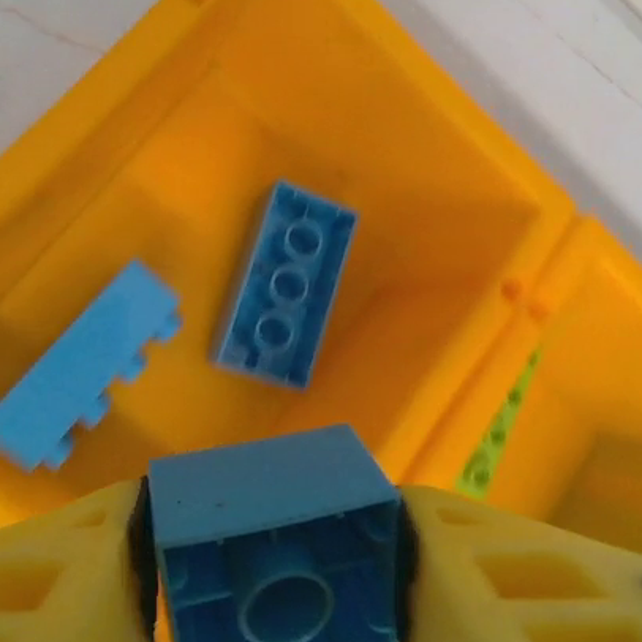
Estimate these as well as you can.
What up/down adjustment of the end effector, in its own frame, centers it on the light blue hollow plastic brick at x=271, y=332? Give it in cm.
down 2.8 cm
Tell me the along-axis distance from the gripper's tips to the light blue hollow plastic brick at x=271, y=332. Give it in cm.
10.5 cm
